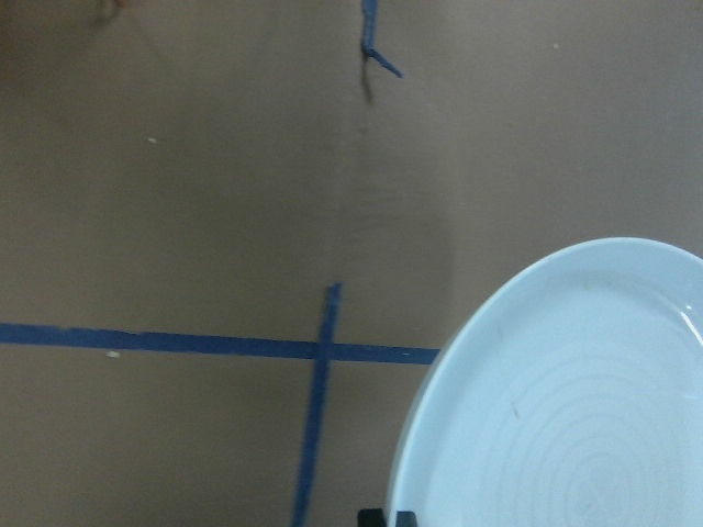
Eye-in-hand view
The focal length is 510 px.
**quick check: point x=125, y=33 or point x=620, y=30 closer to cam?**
point x=125, y=33

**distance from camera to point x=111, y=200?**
25.3 cm

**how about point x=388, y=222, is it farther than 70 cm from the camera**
no

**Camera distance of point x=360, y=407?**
29.1 cm

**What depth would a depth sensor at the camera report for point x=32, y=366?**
24.1 cm

